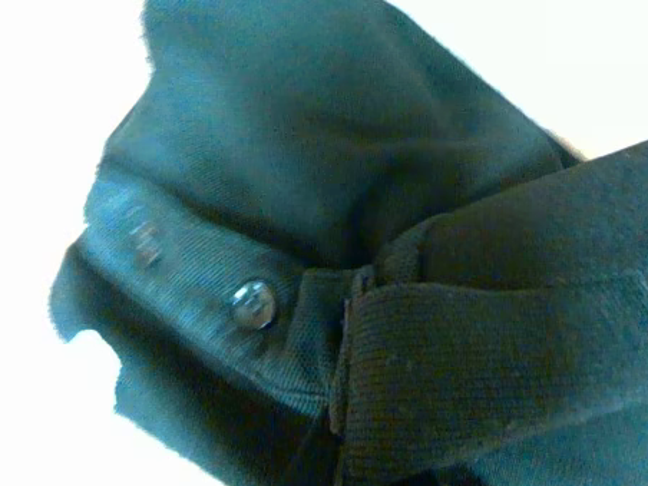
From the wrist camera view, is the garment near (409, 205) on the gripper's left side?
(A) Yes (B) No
B
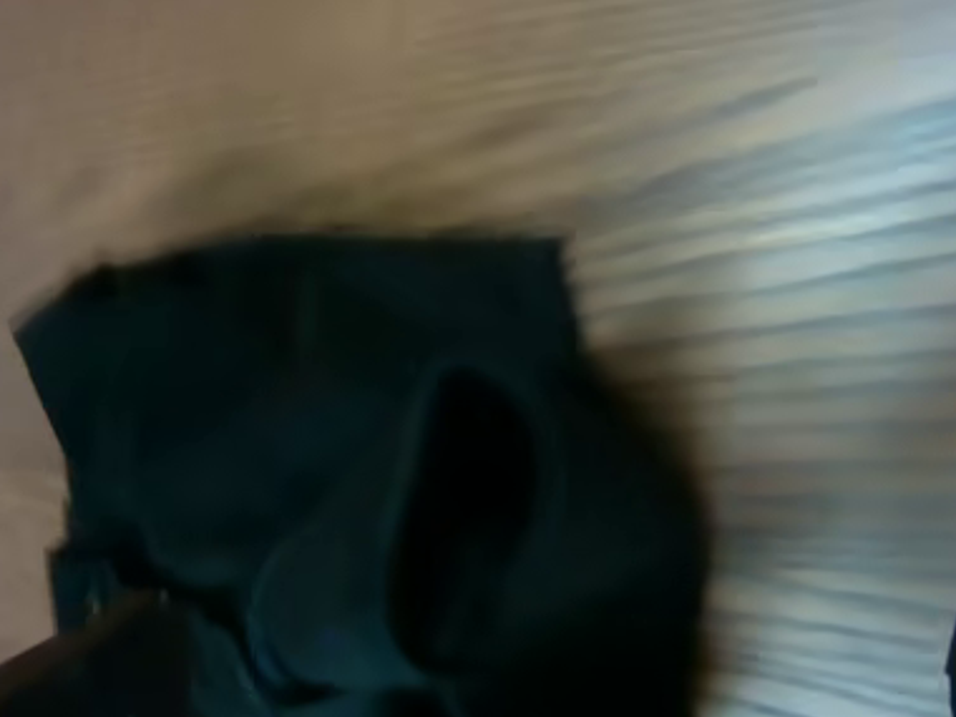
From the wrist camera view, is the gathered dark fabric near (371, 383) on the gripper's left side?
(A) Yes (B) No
A
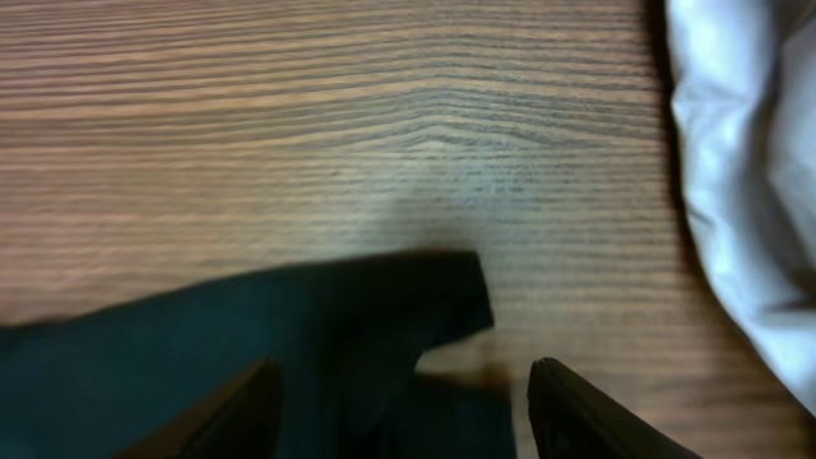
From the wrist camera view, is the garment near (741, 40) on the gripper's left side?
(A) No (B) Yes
A
